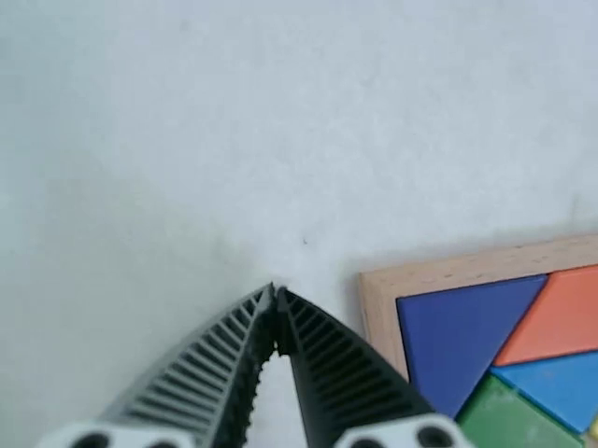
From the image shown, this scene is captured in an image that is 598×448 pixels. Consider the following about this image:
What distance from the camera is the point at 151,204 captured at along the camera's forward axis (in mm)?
148

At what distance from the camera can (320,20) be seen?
14.9 cm

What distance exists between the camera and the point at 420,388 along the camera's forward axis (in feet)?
0.445

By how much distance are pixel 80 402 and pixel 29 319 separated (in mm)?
34

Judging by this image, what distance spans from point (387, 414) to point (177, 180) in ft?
0.343

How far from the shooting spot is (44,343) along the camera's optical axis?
147 mm

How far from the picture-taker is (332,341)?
0.330ft

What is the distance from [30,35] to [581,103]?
0.196 metres

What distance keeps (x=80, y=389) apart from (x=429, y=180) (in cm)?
14.0

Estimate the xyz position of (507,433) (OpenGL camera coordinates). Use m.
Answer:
(0.065, -0.065, -0.133)

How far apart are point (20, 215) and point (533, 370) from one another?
7.09 inches

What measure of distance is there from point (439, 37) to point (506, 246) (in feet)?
0.248

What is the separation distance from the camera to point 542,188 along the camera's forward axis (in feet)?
0.468

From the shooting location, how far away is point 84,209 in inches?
5.86

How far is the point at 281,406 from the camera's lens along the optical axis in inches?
5.73

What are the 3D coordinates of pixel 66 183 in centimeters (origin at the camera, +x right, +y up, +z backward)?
(-8.3, 1.6, -14.9)

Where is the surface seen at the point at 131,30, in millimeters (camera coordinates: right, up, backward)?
(-61, 71, -151)

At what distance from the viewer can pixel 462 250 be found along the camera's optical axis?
0.143 m
